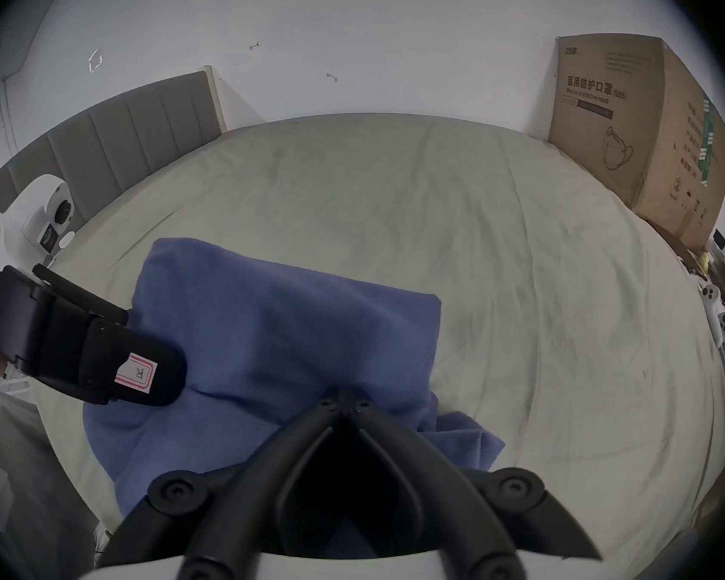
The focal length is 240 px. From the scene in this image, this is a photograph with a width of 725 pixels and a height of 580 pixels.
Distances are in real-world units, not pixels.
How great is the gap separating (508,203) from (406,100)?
0.822m

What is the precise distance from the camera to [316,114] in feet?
2.873

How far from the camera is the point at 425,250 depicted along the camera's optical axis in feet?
0.672

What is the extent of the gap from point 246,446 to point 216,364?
47 millimetres

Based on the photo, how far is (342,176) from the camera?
319 millimetres

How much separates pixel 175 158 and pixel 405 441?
3.712 ft

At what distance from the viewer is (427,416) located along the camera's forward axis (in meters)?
0.111

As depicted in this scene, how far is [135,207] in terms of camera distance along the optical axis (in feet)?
1.179

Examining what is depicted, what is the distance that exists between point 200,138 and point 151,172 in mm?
315

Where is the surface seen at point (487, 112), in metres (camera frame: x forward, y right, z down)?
(0.734, 0.520, -0.707)

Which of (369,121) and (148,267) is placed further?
(369,121)

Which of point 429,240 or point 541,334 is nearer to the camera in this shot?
point 541,334

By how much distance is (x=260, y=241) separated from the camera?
0.732 ft

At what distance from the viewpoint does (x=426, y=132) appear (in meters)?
0.521

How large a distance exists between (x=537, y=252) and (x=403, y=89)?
0.928m

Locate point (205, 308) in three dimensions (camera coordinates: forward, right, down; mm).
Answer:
(117, -87, 10)

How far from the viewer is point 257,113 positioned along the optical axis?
885 millimetres

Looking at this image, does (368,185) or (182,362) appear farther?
(368,185)

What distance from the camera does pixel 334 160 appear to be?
37.3 centimetres

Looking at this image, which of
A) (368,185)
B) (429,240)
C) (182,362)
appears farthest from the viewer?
(368,185)

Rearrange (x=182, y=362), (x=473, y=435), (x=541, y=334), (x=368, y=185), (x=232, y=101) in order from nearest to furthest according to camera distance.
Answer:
(x=473, y=435), (x=182, y=362), (x=541, y=334), (x=368, y=185), (x=232, y=101)

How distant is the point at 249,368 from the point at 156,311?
7.3cm

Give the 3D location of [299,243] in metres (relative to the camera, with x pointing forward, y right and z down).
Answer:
(0.217, -0.058, -0.043)
